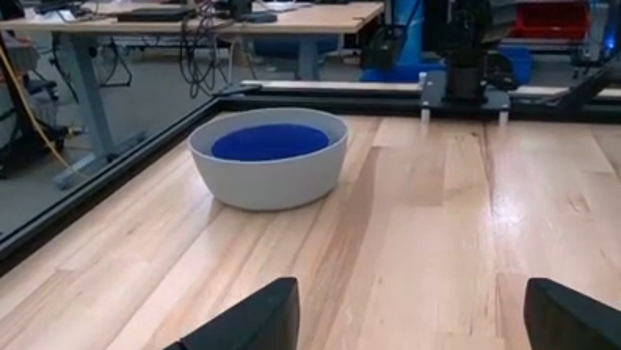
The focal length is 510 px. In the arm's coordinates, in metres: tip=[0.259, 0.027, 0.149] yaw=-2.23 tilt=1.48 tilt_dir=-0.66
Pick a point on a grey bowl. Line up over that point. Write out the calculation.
Grey bowl: pixel (268, 178)
Where the gripper would land: below the picture
Gap right in the picture ≈ -0.104 m
Gap up in the picture ≈ 0.350 m
Picture right, in the arm's axes = (cos(yaw), sin(yaw)) = (cos(-2.23), sin(-2.23)) = (-0.612, -0.790)
Picture up, in the arm's axes = (-sin(yaw), cos(yaw)) = (0.790, -0.612)
Move = gap right · picture right + gap up · picture up = -0.104 · (-0.612, -0.790) + 0.350 · (0.790, -0.612) = (0.340, -0.132) m
Goal = tip + move = (0.259, 0.027) + (0.340, -0.132) = (0.599, -0.105) m
Length of the move = √(0.340² + (-0.132)²) = 0.365 m
Lined up before moving (within 0.02 m)? 0.365 ≥ 0.02, so no
